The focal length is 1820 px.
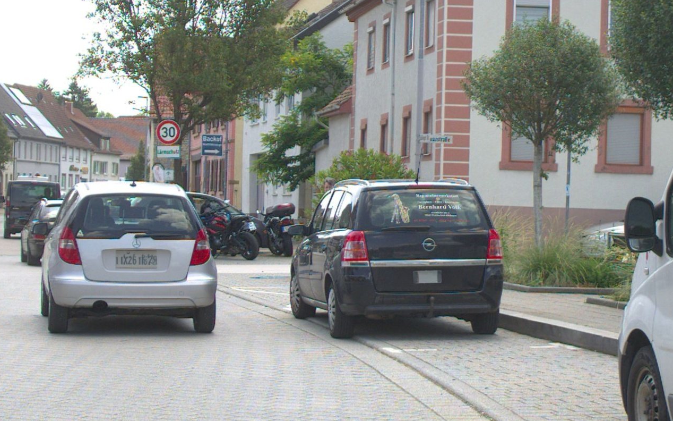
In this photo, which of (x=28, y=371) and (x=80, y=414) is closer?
(x=80, y=414)

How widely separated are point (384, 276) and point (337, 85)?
45138 millimetres

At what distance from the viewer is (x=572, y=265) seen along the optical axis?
26.0m

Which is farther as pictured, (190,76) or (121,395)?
(190,76)

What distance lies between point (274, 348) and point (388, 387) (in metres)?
3.63

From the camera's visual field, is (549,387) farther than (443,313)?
No

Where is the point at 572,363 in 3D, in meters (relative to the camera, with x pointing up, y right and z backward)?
(-1.31, 2.04, -15.66)

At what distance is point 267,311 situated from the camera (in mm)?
22601

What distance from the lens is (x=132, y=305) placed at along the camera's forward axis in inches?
718

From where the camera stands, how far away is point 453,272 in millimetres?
17938

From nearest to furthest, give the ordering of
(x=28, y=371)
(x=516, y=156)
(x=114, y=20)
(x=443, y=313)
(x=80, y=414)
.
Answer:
1. (x=80, y=414)
2. (x=28, y=371)
3. (x=443, y=313)
4. (x=516, y=156)
5. (x=114, y=20)

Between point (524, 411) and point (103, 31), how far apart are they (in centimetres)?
3257

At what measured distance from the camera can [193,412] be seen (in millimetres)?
12396

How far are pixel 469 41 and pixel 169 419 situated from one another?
30.9m

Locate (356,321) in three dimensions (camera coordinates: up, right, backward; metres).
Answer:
(-1.11, 0.20, -18.33)

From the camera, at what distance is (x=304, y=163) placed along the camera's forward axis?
6184 cm

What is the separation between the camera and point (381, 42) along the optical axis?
52.6 meters

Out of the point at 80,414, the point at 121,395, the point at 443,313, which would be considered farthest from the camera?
the point at 443,313

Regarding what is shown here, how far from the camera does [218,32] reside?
1665 inches

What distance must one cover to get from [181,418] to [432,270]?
6.14m

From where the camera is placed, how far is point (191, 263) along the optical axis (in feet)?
60.5

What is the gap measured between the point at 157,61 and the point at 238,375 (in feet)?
91.6

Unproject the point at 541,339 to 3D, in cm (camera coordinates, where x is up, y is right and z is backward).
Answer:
(-128, 204, -1815)
